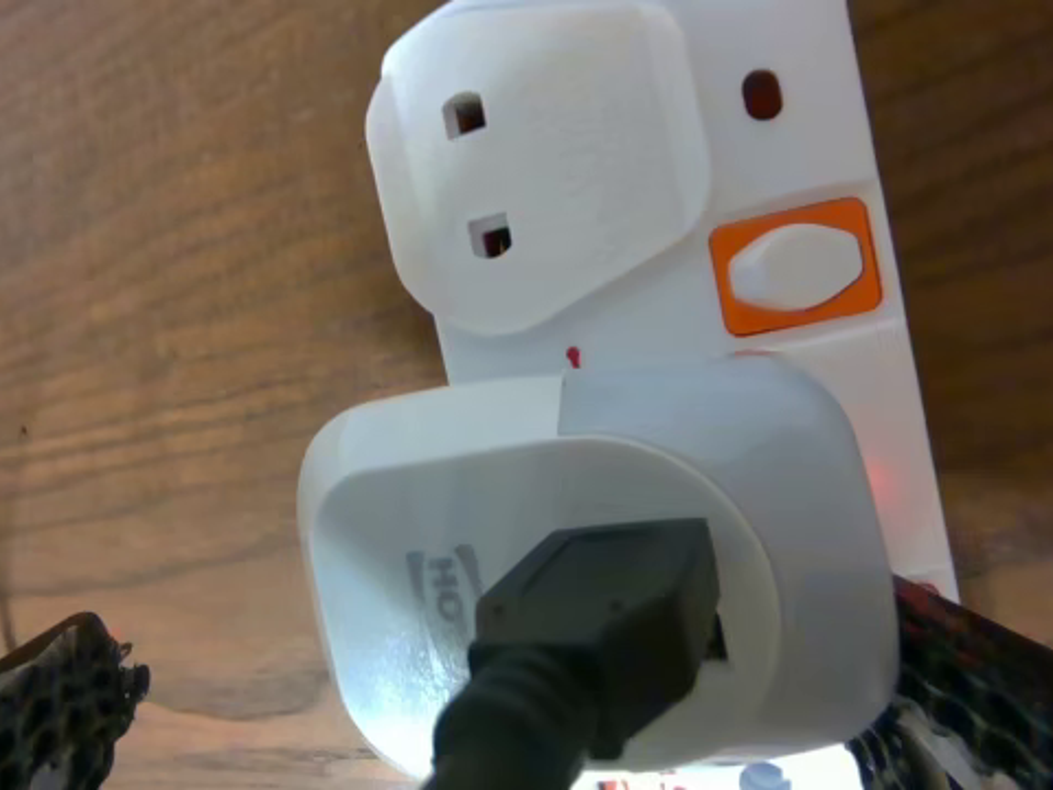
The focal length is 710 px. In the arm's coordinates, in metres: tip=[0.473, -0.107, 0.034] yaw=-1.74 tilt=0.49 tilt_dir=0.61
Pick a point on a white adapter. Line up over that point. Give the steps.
White adapter: pixel (621, 145)
Where the gripper would land: (445, 652)
Error right in the image ≈ 0.019 m
Error up in the image ≈ 0.067 m
Image right, in the arm's axes = (cos(yaw), sin(yaw)) = (cos(-1.74), sin(-1.74)) = (-0.168, -0.986)
Image up, in the arm's axes = (-sin(yaw), cos(yaw)) = (0.986, -0.168)
Move = error right × image right + error up × image up = 0.019 × (-0.168, -0.986) + 0.067 × (0.986, -0.168) = (0.063, -0.030) m
Goal = tip + move = (0.473, -0.107) + (0.063, -0.030) = (0.536, -0.137) m
Distance to move = √(0.063² + (-0.030)²) = 0.070 m
Lined up before moving (within 0.02 m)? 0.070 ≥ 0.02, so no
